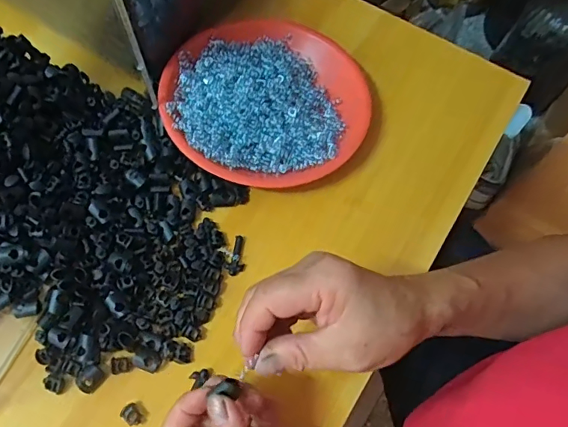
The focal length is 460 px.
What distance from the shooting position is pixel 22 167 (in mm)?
366

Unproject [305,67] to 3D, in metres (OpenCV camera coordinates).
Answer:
(0.020, -0.146, 0.483)

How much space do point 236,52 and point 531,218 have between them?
2.398 feet

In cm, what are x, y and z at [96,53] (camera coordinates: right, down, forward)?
(-19.1, -16.2, 46.8)

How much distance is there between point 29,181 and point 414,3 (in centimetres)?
115.3

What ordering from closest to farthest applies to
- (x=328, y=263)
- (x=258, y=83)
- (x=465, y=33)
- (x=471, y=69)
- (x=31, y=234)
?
(x=328, y=263) < (x=31, y=234) < (x=258, y=83) < (x=471, y=69) < (x=465, y=33)

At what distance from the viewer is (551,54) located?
3.391ft

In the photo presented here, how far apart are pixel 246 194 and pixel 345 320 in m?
0.197

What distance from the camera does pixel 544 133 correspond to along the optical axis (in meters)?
1.178

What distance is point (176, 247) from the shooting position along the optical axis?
38.3 cm

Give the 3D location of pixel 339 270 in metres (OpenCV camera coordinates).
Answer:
(0.029, 0.031, 0.255)

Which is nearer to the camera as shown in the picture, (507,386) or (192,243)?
(507,386)

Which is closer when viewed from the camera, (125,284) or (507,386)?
(507,386)

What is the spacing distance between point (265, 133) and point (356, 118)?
3.46 inches

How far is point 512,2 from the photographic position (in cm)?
134.1

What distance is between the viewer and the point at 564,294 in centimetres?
34.0

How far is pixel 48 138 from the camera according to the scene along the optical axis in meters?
0.392

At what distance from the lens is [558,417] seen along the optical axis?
238 mm

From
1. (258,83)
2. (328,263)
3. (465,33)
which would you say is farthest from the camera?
(465,33)

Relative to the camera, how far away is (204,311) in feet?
1.199

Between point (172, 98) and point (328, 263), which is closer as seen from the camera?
point (328, 263)

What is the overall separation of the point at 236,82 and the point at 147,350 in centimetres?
25.3

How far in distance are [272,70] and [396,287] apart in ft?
0.885
